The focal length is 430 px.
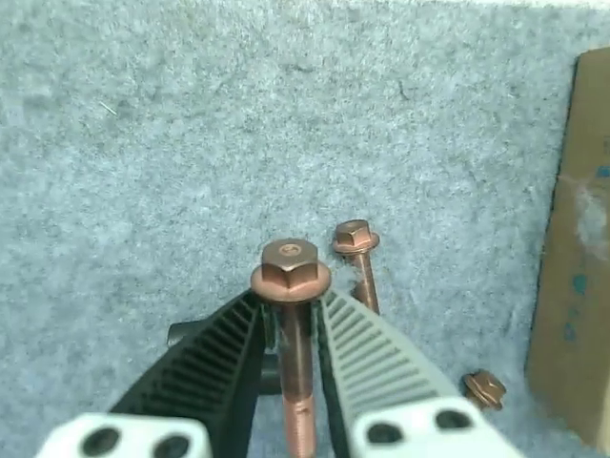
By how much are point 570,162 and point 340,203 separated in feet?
0.321

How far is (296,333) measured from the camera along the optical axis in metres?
0.113

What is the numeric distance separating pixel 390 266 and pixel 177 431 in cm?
13.9

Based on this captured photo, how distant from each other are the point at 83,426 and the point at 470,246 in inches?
6.59

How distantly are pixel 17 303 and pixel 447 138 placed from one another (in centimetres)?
20.1

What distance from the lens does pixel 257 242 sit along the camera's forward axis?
19.0cm

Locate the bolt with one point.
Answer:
[291,272]

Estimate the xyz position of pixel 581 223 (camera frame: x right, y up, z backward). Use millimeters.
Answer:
(111, 2, -173)

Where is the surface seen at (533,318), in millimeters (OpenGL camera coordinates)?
(109, -43, -206)

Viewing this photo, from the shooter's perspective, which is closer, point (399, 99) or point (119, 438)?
point (119, 438)

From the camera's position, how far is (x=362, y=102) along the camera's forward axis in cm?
17.9

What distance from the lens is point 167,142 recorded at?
17.9 centimetres

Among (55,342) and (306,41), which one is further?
(55,342)

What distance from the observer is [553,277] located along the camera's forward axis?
19.2 cm

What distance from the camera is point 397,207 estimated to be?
0.189 metres

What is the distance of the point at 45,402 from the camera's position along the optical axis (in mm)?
200

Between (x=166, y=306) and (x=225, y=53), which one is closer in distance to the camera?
(x=225, y=53)

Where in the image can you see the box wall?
(572, 277)

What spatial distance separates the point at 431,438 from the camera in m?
0.069
